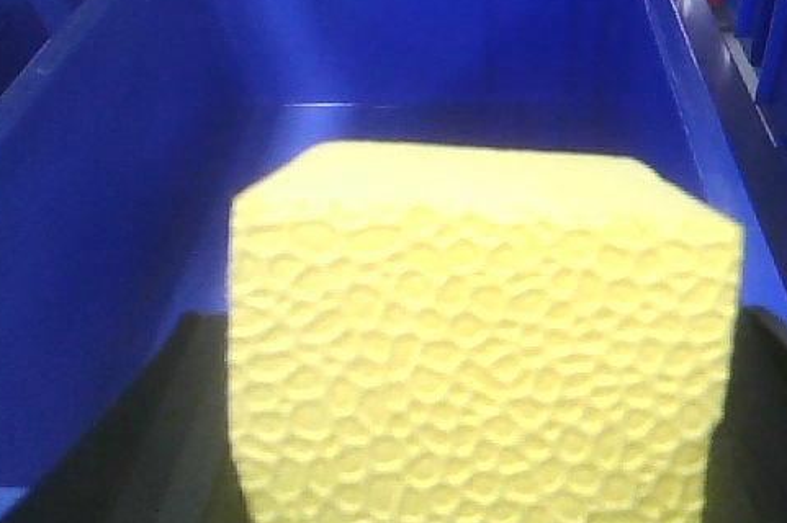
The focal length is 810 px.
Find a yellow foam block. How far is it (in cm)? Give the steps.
Location: (481, 335)
Endpoints: (229, 353), (728, 353)
Apparent size = 728 - 229 = 499 px
Real size: about 5.3 cm
Distance from the camera = focal length * real size / apparent size = 810 * 5.3 / 499 = 8.6 cm
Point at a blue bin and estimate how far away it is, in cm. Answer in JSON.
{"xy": [267, 33], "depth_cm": 65.2}
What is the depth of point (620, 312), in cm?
8.3
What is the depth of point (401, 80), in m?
0.672
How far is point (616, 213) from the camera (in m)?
0.082
